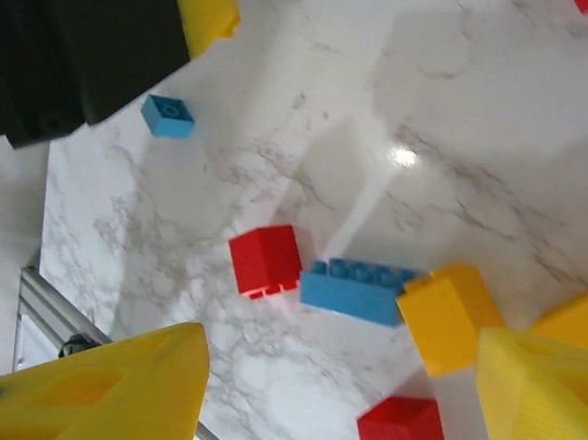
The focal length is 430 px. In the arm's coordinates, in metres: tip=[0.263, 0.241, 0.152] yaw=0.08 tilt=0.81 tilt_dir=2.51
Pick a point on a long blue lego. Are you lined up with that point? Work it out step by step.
Long blue lego: at (356, 290)
Going straight down, the gripper lands at: (528, 273)
Offset right in the picture ≈ -0.076 m
Offset up in the picture ≈ -0.012 m
Picture right, in the arm's axes = (cos(yaw), sin(yaw)) = (cos(0.08), sin(0.08)) = (0.997, 0.080)
Picture up, in the arm's axes = (-sin(yaw), cos(yaw)) = (-0.080, 0.997)
Move = offset right · picture right + offset up · picture up = -0.076 · (0.997, 0.080) + (-0.012) · (-0.080, 0.997) = (-0.075, -0.018) m
Goal = tip + move = (0.263, 0.241) + (-0.075, -0.018) = (0.188, 0.223) m
Distance to move = √((-0.075)² + (-0.018)²) = 0.077 m
Lined up (within 0.02 m)? 0.077 ≥ 0.02, so no
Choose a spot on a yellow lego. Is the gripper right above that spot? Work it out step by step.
Yellow lego: at (449, 317)
Going straight down, the gripper lands at: (528, 273)
Offset right in the picture ≈ -0.026 m
Offset up in the picture ≈ -0.018 m
Picture right, in the arm's axes = (cos(yaw), sin(yaw)) = (cos(0.08), sin(0.08)) = (0.997, 0.080)
Picture up, in the arm's axes = (-sin(yaw), cos(yaw)) = (-0.080, 0.997)
Move = offset right · picture right + offset up · picture up = -0.026 · (0.997, 0.080) + (-0.018) · (-0.080, 0.997) = (-0.024, -0.020) m
Goal = tip + move = (0.263, 0.241) + (-0.024, -0.020) = (0.239, 0.221) m
Distance to move = √((-0.024)² + (-0.020)²) = 0.031 m
Lined up (within 0.02 m)? 0.031 ≥ 0.02, so no
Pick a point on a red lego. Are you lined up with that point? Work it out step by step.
Red lego: at (265, 259)
Going straight down, the gripper lands at: (528, 273)
Offset right in the picture ≈ -0.148 m
Offset up in the picture ≈ -0.002 m
Picture right, in the arm's axes = (cos(yaw), sin(yaw)) = (cos(0.08), sin(0.08)) = (0.997, 0.080)
Picture up, in the arm's axes = (-sin(yaw), cos(yaw)) = (-0.080, 0.997)
Move = offset right · picture right + offset up · picture up = -0.148 · (0.997, 0.080) + (-0.002) · (-0.080, 0.997) = (-0.147, -0.014) m
Goal = tip + move = (0.263, 0.241) + (-0.147, -0.014) = (0.116, 0.227) m
Distance to move = √((-0.147)² + (-0.014)²) = 0.148 m
Lined up (within 0.02 m)? 0.148 ≥ 0.02, so no
